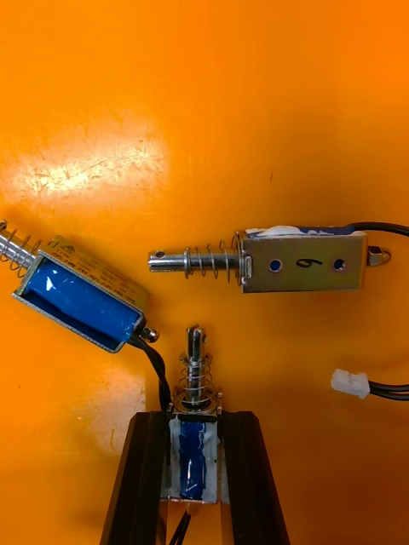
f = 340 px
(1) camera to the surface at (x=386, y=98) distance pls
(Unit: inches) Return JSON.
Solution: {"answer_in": 3.4}
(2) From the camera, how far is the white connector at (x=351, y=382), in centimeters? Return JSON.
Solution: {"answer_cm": 8.9}
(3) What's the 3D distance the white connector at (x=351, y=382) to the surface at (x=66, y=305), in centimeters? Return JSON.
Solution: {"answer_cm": 7.7}
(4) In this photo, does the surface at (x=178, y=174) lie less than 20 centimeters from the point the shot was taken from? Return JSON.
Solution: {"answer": true}
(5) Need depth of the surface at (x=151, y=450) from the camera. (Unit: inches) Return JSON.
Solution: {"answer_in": 3.3}
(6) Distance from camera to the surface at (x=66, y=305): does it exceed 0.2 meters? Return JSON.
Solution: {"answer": false}
